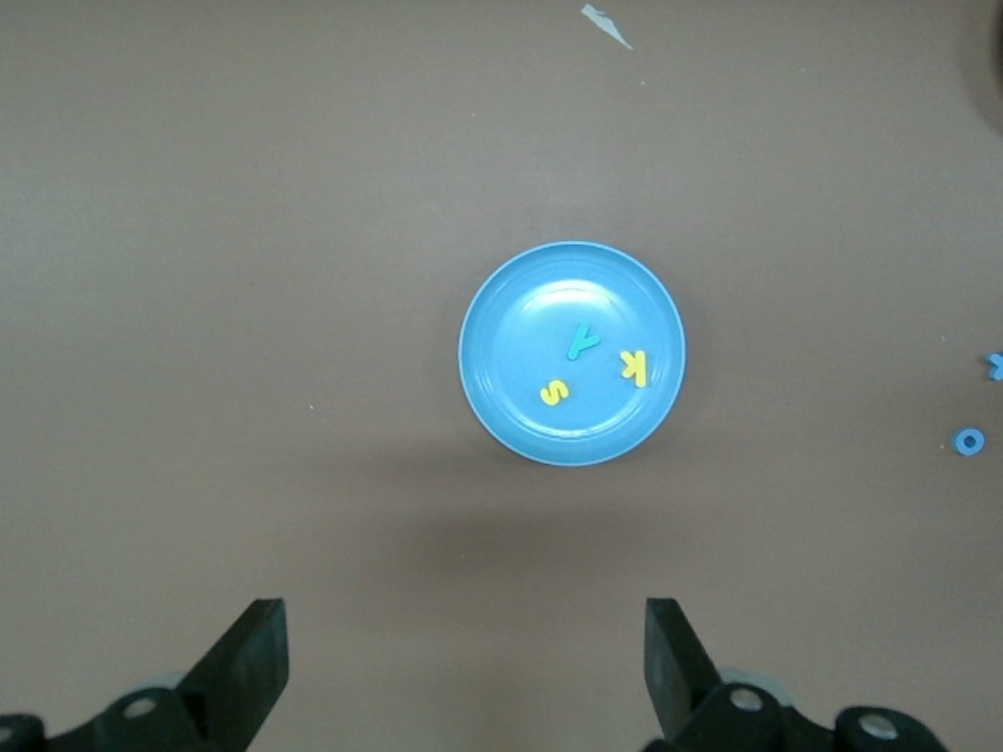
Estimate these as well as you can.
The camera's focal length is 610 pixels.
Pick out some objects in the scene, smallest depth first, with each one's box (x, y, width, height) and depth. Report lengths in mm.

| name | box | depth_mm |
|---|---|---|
| yellow letter | [621, 351, 26, 38] | 542 |
| blue plate | [459, 241, 226, 224] | 545 |
| yellow letter | [541, 379, 28, 27] | 549 |
| blue ring | [951, 428, 35, 29] | 551 |

